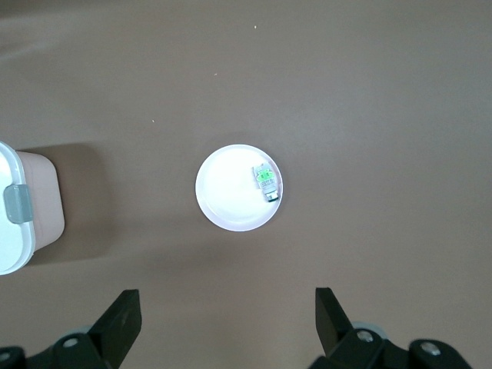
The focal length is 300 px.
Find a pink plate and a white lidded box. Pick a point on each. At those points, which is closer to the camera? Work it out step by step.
Pink plate: pixel (226, 192), depth ≈ 64.3 cm
White lidded box: pixel (19, 207), depth ≈ 49.6 cm
Depths: 49.6 < 64.3
Closer to the camera: white lidded box
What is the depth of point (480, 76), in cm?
62.4
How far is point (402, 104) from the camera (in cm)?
63.0
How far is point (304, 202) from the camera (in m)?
0.648
